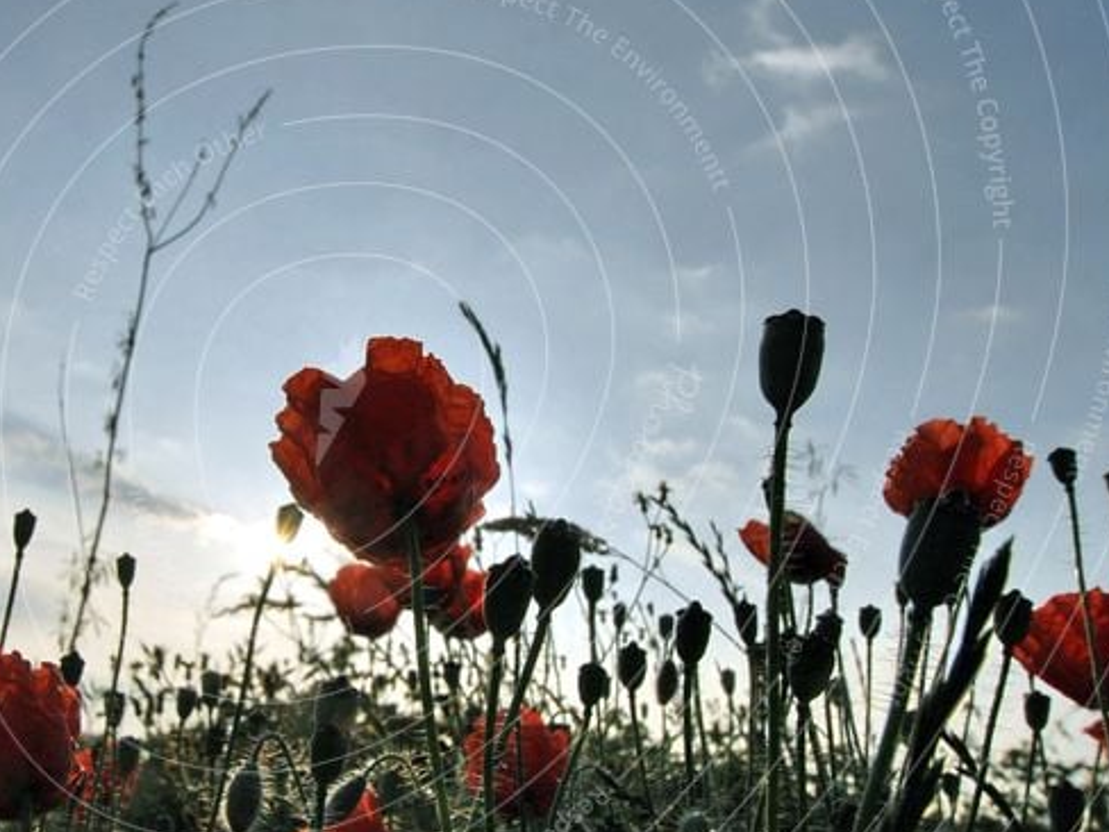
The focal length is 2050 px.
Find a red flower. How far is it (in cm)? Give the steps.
Location: (387, 451)
Edges: (285, 383), (480, 514)
Apparent size = √((480 − 285)² + (514 − 383)²) = 235 px
Physical size ≈ 6.3 cm
Distance from the camera = focal length × physical size / apparent size = 2050 × 6.3 / 235 = 55.0 cm
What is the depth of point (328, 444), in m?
0.548
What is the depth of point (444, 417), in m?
0.548
